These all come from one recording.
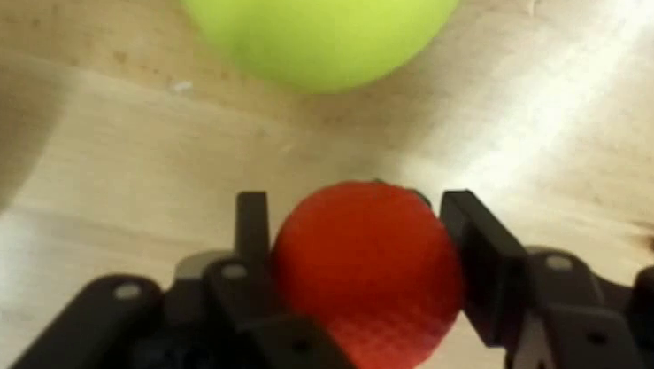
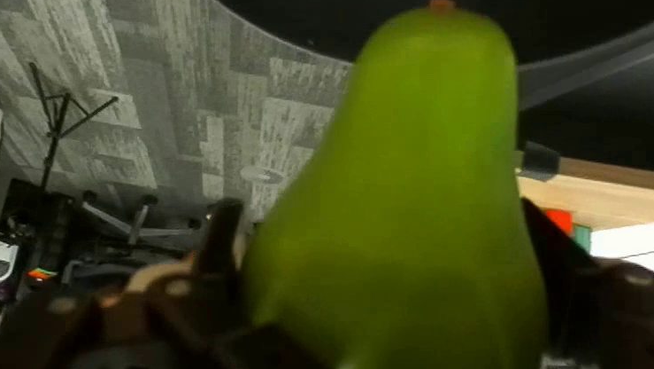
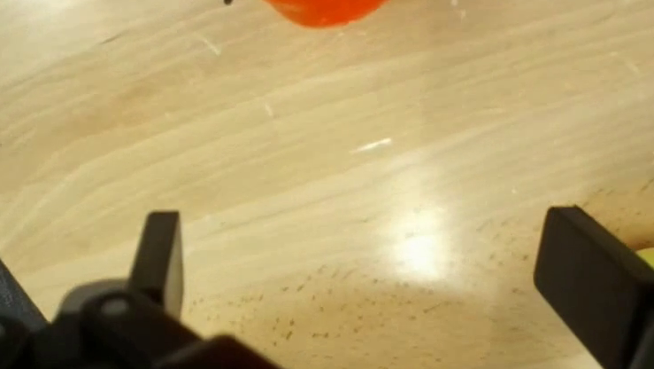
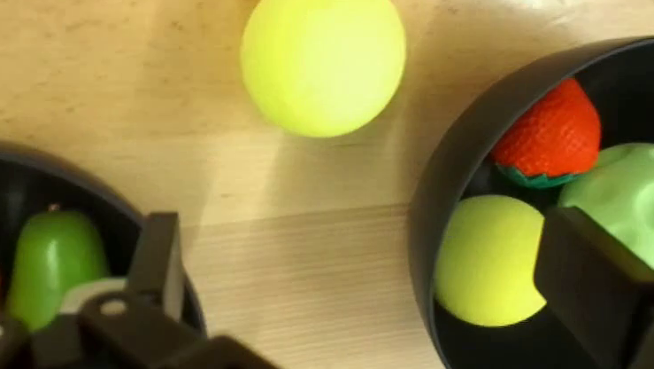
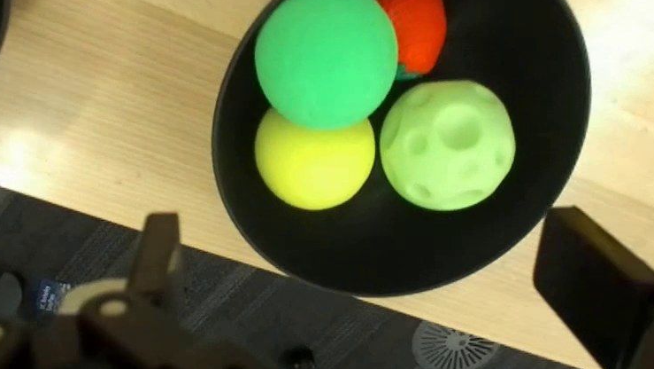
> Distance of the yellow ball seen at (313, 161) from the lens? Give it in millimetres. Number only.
304
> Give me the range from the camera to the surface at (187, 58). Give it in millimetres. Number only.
330
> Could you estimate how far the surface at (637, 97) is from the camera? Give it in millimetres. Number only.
379
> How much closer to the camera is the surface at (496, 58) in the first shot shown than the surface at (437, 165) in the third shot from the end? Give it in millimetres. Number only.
91
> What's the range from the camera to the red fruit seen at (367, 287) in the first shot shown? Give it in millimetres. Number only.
130
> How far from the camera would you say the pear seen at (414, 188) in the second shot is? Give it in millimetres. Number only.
127
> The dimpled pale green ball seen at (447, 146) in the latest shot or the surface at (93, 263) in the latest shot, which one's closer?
dimpled pale green ball seen at (447, 146) in the latest shot
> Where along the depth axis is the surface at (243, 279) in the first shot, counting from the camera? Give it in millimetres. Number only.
116
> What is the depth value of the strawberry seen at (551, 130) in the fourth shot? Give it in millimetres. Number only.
278
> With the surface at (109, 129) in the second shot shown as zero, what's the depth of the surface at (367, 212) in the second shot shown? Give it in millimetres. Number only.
-2386
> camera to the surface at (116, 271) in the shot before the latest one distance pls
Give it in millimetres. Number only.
261
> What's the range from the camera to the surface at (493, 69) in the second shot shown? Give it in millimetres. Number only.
140
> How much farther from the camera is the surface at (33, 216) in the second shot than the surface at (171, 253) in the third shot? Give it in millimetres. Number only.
2958
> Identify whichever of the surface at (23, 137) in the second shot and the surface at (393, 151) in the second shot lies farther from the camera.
surface at (23, 137) in the second shot
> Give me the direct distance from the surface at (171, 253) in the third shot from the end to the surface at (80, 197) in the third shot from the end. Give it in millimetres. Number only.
177
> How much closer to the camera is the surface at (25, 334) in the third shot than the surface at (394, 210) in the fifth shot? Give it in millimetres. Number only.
272
